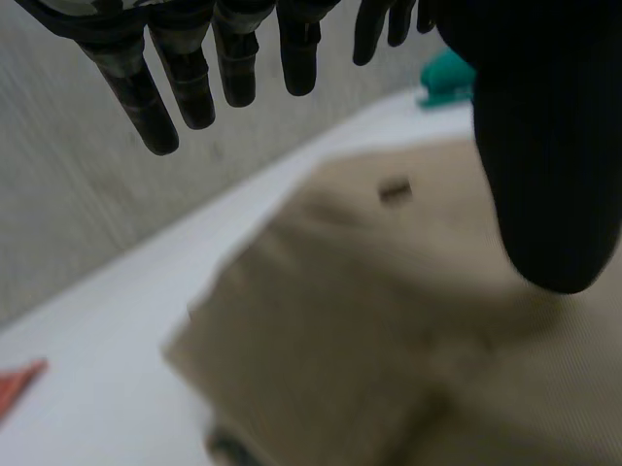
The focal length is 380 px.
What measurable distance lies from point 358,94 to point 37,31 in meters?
0.58

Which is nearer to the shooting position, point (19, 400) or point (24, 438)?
point (24, 438)

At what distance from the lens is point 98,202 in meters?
0.57

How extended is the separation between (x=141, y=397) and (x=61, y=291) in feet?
1.31

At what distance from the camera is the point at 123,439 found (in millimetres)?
219

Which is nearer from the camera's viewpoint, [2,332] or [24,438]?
[24,438]

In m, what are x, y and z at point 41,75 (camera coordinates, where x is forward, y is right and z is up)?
(0.513, -0.367, 0.219)

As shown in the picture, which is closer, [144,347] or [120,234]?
[144,347]

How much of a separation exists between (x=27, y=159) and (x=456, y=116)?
22.74 inches

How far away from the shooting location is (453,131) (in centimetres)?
45.0

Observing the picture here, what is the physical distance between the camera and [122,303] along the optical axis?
404mm

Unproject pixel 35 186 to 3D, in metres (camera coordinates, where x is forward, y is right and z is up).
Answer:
(0.522, -0.382, 0.068)

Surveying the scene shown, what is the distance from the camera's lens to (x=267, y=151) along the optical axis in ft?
2.39

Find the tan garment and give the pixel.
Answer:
(389, 320)

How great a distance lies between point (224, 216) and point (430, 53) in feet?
2.46

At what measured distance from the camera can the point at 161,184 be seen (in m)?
0.62

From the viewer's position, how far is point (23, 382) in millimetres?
323

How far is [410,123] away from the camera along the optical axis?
0.56m
